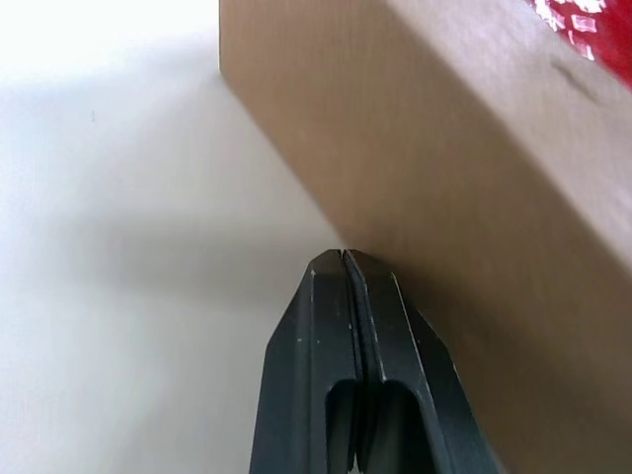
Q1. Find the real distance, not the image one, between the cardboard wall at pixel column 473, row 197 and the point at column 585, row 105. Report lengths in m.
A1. 0.023 metres

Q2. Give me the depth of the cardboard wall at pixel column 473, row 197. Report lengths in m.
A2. 0.062 metres

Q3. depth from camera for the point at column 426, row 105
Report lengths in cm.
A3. 6.3 centimetres

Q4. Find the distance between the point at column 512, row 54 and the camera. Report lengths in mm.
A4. 62 millimetres

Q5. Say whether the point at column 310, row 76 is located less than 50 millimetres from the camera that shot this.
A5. no

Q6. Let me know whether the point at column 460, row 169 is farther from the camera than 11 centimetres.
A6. no

